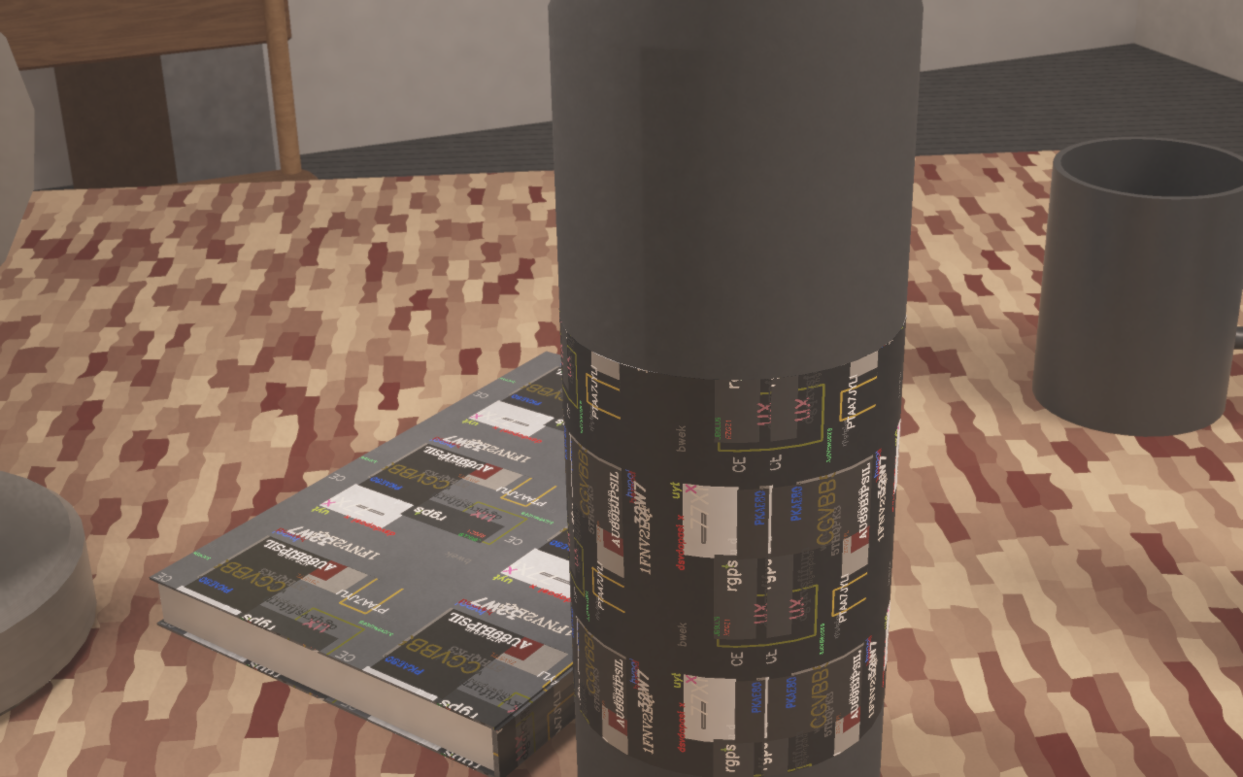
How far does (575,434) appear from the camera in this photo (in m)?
0.431

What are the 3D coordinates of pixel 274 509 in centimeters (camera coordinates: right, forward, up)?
(-12.6, 62.1, -4.4)

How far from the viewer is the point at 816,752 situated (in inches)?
17.63

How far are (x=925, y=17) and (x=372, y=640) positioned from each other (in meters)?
4.105

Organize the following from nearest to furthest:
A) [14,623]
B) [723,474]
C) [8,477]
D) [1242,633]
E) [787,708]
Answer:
[723,474] < [787,708] < [14,623] < [1242,633] < [8,477]

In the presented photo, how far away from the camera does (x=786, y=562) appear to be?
0.418 m

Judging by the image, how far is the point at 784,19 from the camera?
1.191ft

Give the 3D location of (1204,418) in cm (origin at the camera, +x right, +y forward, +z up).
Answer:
(24.1, 70.4, -1.2)

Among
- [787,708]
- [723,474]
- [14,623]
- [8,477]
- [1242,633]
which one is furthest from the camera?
[8,477]

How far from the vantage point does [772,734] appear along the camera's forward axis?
440mm

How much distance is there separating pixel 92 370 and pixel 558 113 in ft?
1.470

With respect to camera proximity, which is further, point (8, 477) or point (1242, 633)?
point (8, 477)

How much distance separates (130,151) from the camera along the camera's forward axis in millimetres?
3490

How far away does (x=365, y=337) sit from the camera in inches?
31.82

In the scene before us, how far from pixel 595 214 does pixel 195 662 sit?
0.257 meters

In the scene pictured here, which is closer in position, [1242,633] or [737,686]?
[737,686]

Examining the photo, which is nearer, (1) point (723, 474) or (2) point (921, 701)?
(1) point (723, 474)

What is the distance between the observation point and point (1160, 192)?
733mm

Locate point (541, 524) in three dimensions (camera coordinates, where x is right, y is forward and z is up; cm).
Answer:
(-2.9, 60.7, -4.9)

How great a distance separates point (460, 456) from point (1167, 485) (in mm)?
275

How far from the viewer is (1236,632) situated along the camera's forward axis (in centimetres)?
57.1

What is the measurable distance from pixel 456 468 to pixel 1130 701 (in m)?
0.257

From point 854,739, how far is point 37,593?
0.873ft
